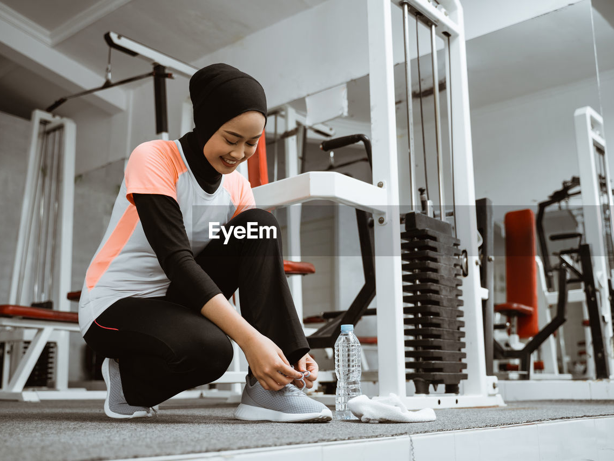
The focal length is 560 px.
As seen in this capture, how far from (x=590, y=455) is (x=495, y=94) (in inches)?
77.3

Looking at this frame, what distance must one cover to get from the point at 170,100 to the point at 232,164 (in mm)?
3393

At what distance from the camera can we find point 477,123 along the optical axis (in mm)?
2714

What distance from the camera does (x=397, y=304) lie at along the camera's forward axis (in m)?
1.53

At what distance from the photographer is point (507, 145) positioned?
2753mm

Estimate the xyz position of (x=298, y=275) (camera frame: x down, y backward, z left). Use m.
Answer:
(0.23, -2.87, 0.04)

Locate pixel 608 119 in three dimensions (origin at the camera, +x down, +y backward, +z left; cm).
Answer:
(-54, -275, -147)

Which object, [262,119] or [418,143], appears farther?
[418,143]

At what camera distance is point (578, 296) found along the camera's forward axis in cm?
316

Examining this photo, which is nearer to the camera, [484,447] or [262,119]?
[484,447]

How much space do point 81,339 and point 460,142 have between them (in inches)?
163

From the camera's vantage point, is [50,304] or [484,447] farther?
[50,304]

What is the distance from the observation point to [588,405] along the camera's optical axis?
215cm

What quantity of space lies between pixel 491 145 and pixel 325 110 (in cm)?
114

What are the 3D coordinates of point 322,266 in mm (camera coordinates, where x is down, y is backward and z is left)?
(225, -3477, -97)

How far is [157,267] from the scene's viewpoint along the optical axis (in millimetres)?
1230

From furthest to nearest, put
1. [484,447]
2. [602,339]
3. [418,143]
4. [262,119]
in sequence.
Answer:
[602,339] > [418,143] > [262,119] > [484,447]

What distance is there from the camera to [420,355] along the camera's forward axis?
168 centimetres

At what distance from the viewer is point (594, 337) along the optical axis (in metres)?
2.66

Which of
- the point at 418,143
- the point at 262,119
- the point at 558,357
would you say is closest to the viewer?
the point at 262,119

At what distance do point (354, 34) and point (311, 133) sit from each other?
650 mm

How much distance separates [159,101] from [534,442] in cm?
274

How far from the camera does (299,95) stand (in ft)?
11.9
